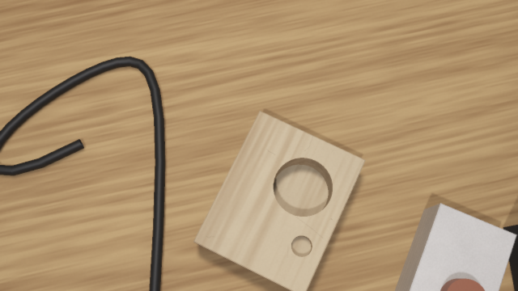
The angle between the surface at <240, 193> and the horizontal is 0 degrees.
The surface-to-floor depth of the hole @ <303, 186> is 0.018 m.
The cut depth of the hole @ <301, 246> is 0.006 m.
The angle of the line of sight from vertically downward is 13 degrees.
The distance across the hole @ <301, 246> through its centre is 0.010 m.
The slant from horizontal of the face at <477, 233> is 0 degrees.
